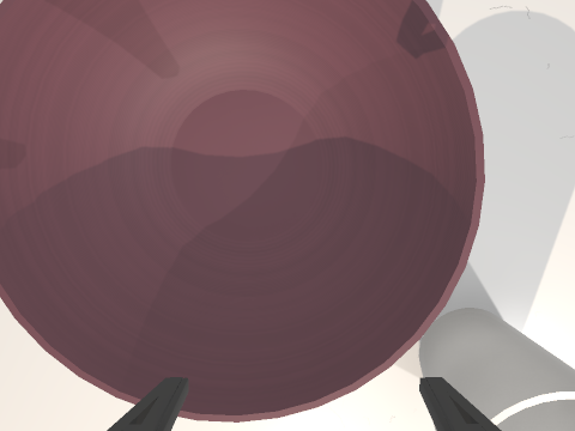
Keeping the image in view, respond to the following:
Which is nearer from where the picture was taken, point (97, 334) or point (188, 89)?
point (97, 334)

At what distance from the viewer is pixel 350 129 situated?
0.225 m

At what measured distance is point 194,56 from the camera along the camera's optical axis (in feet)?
0.720

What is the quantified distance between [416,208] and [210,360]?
11.3 cm

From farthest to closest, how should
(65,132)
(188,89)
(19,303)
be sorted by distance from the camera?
1. (188,89)
2. (65,132)
3. (19,303)

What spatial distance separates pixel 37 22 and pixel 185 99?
71 millimetres

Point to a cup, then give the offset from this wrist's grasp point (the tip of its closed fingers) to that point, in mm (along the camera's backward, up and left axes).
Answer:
(518, 377), offset (-36, -12, -80)

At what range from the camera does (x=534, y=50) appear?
0.736 ft

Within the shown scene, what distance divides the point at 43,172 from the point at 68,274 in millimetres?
44

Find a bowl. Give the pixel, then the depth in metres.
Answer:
(221, 189), 0.240 metres

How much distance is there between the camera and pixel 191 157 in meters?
0.237

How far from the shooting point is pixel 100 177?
0.223 m

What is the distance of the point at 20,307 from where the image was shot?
0.182 meters

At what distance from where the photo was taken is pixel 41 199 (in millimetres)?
202

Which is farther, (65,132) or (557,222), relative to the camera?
(557,222)

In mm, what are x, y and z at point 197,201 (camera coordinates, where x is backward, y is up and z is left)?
(-242, 7, 46)

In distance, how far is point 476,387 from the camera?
0.588 ft

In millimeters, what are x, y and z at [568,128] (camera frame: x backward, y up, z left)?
(-231, 44, -141)

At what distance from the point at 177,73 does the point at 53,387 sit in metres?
0.187
